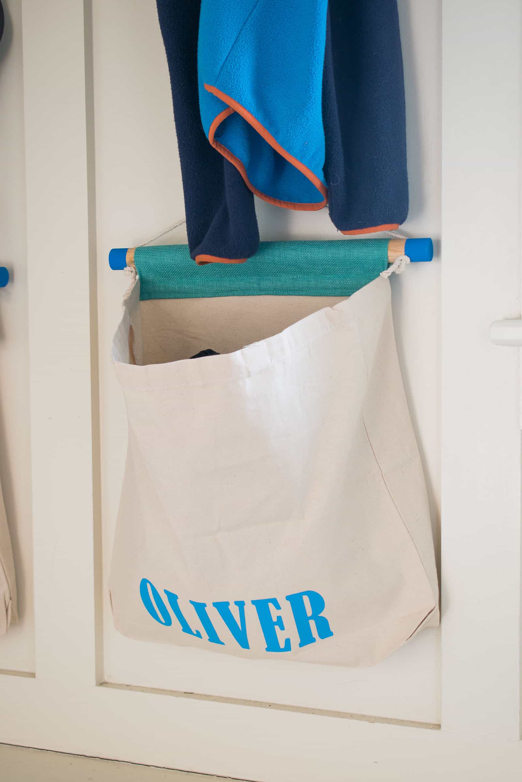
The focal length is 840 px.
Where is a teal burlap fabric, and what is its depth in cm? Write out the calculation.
Pixel: (263, 270)
Endpoints: (141, 277), (387, 260)
Size in pixels = √((387 - 141)² + (277 - 260)²) = 247 px
True size ≈ 29.5 cm
Distance from the camera = focal length · true size / size in pixels = 840 · 29.5 / 247 = 100.3 cm
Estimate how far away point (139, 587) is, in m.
1.013
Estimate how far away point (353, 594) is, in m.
0.955
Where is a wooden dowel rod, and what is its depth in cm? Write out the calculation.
Pixel: (393, 253)
Endpoints: (109, 260), (430, 248)
Size in pixels = √((430 - 109)² + (260 - 248)²) = 321 px
True size ≈ 36.8 cm
Distance from the camera = focal length · true size / size in pixels = 840 · 36.8 / 321 = 96.3 cm
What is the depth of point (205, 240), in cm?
93.2
